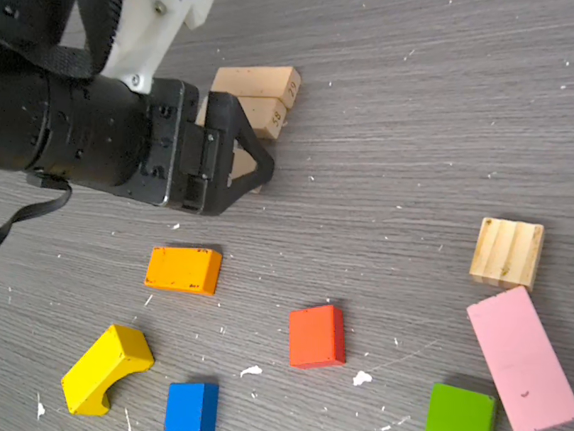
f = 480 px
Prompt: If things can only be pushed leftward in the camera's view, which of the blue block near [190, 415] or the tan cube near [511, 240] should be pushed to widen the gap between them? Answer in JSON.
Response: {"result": "the blue block"}

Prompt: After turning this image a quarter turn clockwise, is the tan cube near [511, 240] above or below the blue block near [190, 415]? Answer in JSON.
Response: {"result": "below"}

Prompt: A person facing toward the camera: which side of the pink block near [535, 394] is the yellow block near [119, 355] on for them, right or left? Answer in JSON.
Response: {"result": "right"}

